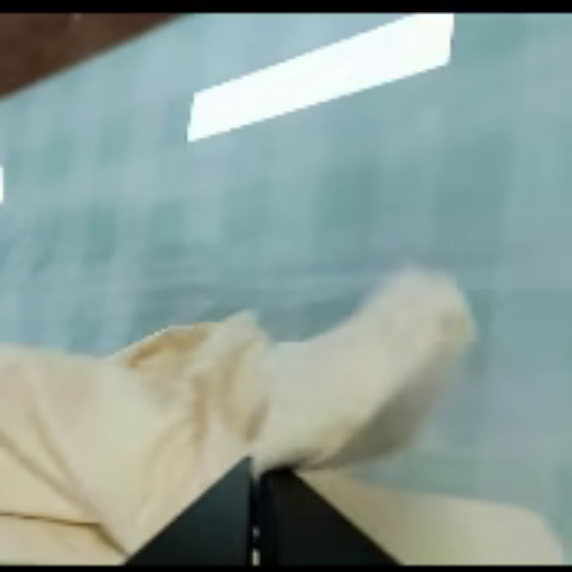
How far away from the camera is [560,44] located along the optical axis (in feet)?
1.172

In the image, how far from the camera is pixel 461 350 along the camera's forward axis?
364 mm

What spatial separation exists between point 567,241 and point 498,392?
74mm

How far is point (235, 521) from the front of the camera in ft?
0.487

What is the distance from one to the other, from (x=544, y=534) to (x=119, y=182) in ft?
1.294

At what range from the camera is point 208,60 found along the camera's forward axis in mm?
534

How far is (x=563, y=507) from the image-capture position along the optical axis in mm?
322

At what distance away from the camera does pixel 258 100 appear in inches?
19.63

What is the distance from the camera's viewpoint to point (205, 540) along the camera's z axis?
138 mm

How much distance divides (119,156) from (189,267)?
13.5 centimetres

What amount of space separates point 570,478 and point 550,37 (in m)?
0.199

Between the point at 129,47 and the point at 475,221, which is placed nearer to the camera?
the point at 475,221

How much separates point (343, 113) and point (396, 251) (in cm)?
9.6

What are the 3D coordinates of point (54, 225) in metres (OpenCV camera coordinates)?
(-0.194, -0.051, 0.627)

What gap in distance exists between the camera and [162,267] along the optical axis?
0.522 meters

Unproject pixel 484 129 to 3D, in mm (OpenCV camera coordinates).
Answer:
(96, -76, 376)

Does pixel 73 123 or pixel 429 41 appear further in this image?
pixel 73 123

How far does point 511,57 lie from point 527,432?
0.582 feet

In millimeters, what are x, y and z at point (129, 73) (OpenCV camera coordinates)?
(-123, -166, 596)

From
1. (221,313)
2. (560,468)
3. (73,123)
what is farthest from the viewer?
(73,123)

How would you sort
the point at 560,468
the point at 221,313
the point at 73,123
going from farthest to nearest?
the point at 73,123, the point at 221,313, the point at 560,468

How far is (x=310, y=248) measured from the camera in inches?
17.21
